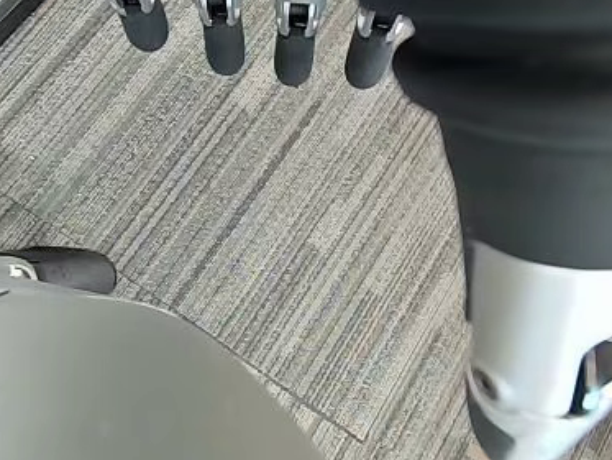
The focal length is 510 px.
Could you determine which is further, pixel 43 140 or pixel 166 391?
pixel 43 140

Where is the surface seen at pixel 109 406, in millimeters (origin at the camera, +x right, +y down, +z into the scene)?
(-44, 40, 114)

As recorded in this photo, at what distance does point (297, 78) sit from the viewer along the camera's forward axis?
19.5cm

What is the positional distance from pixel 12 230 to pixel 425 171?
1.768 feet

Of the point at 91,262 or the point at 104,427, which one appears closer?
the point at 104,427

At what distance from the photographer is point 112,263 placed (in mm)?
583

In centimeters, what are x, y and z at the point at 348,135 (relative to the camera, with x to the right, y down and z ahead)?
(5.6, -12.9, 69.8)

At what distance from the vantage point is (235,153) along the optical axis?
638 millimetres

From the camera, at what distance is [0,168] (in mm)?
541

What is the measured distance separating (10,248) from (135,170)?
0.533 ft

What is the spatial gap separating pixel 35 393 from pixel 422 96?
107 millimetres

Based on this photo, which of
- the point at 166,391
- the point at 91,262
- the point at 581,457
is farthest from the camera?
the point at 581,457

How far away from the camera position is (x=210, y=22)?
0.541 feet

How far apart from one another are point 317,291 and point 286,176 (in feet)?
0.509

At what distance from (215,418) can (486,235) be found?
13.7 centimetres

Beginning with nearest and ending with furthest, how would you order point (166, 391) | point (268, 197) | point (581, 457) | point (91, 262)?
1. point (166, 391)
2. point (91, 262)
3. point (268, 197)
4. point (581, 457)

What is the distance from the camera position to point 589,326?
0.228 ft

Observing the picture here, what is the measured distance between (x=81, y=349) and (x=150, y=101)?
0.532m

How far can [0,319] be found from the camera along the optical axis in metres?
0.140

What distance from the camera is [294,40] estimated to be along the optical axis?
0.177m

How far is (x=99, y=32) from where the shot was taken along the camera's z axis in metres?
0.579

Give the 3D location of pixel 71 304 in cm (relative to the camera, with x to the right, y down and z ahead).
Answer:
(-7.6, 2.4, 16.1)

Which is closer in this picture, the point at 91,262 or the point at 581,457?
the point at 91,262
